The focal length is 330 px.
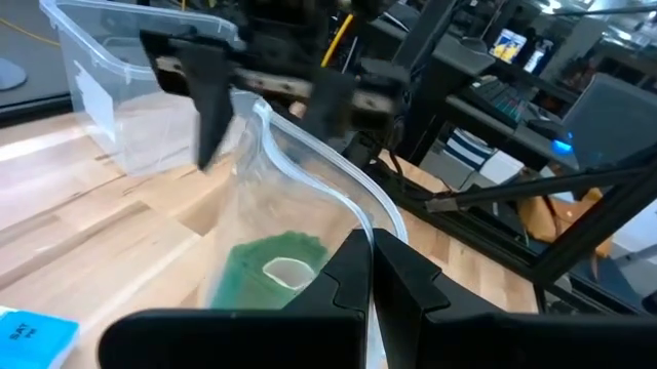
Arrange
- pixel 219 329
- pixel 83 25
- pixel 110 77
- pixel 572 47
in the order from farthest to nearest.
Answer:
pixel 572 47
pixel 83 25
pixel 110 77
pixel 219 329

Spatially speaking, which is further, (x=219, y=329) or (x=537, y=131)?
(x=537, y=131)

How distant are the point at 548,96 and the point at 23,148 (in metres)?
3.80

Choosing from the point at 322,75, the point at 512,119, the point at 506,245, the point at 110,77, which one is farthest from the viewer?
the point at 512,119

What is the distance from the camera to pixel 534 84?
313.1 centimetres

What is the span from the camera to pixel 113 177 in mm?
398

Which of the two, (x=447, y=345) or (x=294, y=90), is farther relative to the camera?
(x=294, y=90)

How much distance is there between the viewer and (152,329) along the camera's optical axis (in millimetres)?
35

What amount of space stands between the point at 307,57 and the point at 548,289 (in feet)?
1.84

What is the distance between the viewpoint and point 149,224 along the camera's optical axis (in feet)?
1.20

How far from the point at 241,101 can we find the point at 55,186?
9.07 inches

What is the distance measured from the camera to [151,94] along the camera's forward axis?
358mm

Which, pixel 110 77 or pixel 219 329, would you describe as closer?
pixel 219 329

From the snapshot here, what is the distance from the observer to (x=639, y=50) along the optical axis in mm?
2933

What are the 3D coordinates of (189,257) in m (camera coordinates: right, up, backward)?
(-0.152, -0.075, -0.353)

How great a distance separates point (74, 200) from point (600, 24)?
4.07 m

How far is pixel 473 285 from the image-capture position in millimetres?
498

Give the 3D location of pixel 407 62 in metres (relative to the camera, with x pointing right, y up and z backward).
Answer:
(0.114, 0.190, -0.499)

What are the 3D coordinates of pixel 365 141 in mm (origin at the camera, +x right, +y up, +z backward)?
(58, 77, -562)

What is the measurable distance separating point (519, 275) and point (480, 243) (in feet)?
0.28

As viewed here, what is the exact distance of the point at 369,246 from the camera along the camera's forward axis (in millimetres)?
90

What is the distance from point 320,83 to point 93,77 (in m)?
0.29

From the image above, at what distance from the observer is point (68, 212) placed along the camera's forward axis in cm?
33.9
